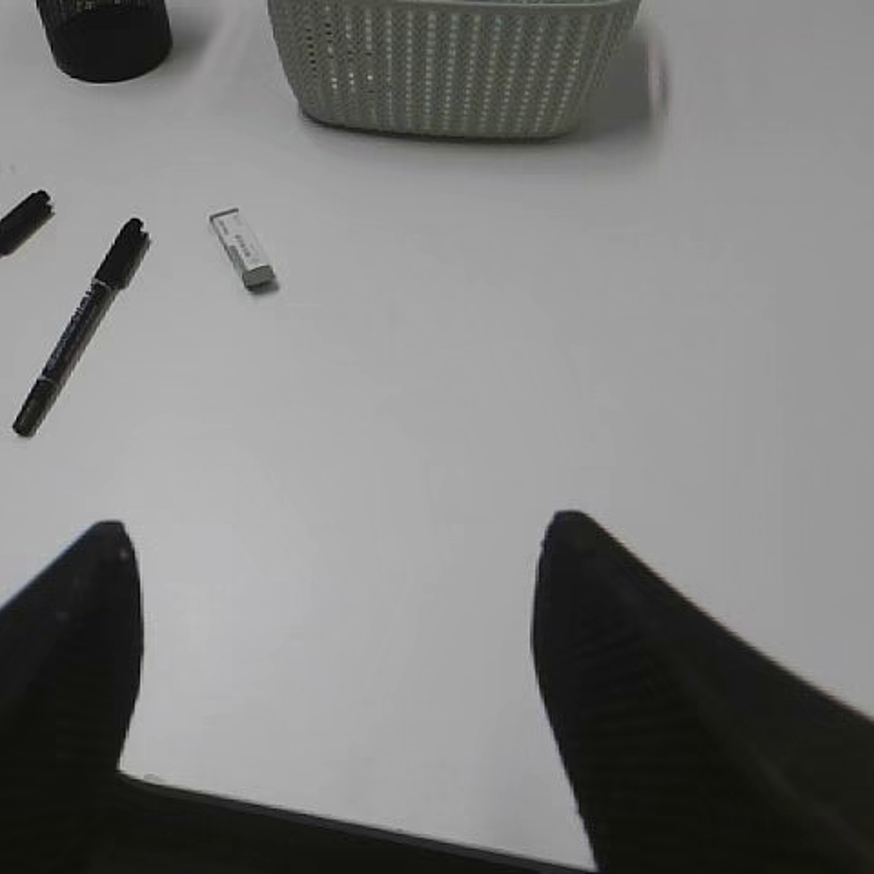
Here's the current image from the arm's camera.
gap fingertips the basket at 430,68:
41.4 cm
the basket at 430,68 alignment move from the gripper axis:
right 5.5 cm, up 3.8 cm
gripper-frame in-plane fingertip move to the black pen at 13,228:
left 16.7 cm, down 3.9 cm
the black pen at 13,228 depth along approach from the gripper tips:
37.5 cm
